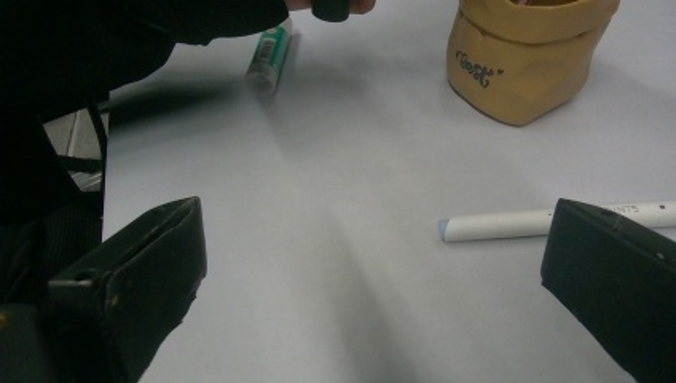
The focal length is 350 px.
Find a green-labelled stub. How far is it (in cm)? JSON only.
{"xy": [270, 56], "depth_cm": 28.3}
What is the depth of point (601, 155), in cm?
19.4
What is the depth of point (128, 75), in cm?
24.5
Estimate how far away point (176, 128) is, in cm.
28.7
